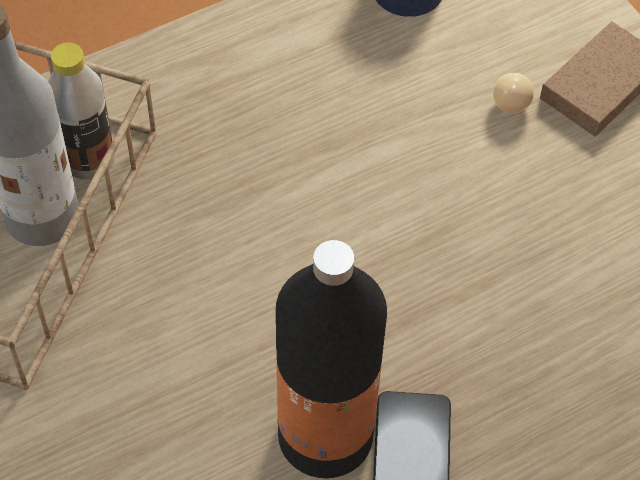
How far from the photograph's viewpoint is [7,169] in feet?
4.34

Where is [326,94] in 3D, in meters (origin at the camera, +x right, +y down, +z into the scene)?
(0.007, -0.156, 1.542)

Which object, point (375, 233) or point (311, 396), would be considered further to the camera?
point (375, 233)

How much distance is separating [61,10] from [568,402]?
1.50 meters

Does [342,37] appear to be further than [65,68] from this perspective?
Yes

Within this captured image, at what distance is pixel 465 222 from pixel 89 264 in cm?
37.8

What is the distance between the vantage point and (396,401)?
4.397 feet

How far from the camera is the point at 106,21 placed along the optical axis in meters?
2.54

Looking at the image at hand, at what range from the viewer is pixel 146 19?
100.28 inches

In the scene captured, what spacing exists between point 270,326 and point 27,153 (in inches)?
11.17

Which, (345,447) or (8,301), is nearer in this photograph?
(345,447)

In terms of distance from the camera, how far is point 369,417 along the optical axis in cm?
124.2

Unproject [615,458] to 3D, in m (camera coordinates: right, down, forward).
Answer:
(0.271, 0.200, 1.322)

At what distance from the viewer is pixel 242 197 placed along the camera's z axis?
1.47 m

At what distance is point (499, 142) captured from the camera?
4.961ft

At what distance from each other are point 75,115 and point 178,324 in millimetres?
224

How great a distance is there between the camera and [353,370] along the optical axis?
44.68 inches
